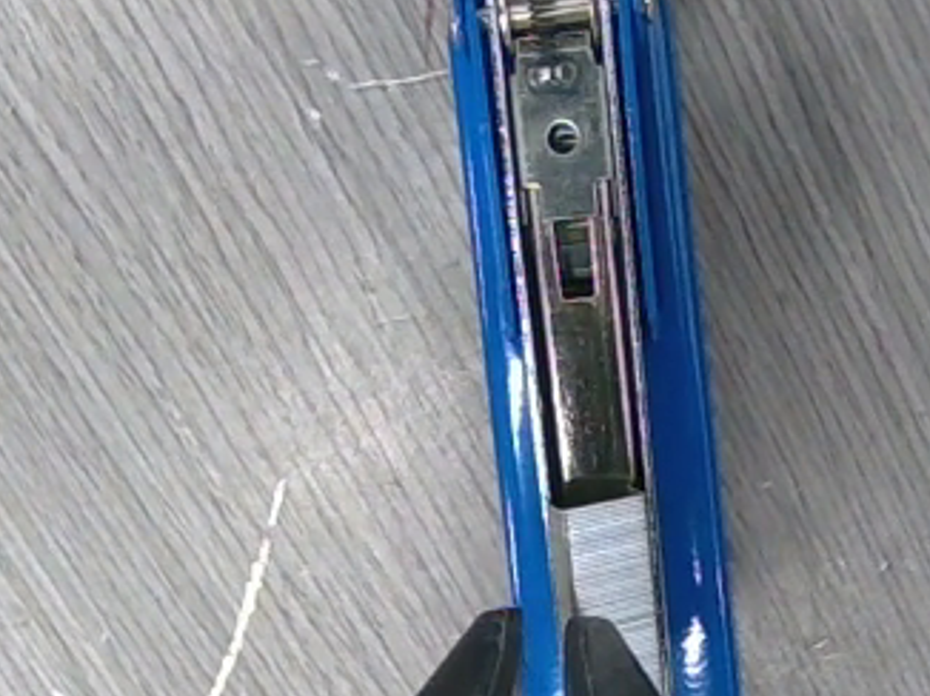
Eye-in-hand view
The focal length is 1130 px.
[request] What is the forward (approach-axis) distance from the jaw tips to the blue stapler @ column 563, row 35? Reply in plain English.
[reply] The approach-axis offset between the TCP and the blue stapler @ column 563, row 35 is 2.1 in.
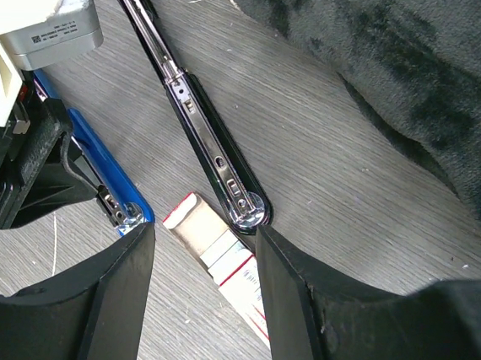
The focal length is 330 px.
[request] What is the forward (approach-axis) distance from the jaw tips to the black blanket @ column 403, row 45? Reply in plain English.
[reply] The approach-axis offset between the TCP and the black blanket @ column 403, row 45 is 2.4 in.
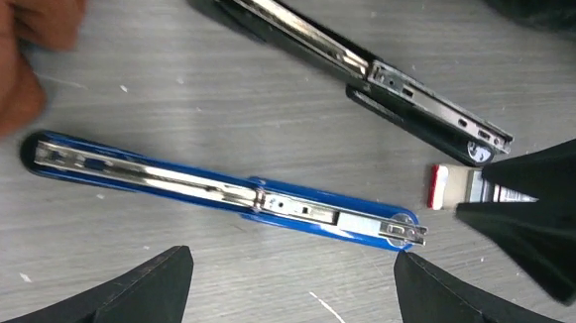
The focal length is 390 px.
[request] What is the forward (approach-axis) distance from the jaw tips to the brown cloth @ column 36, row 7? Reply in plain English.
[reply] The approach-axis offset between the TCP and the brown cloth @ column 36, row 7 is 4.0 in.
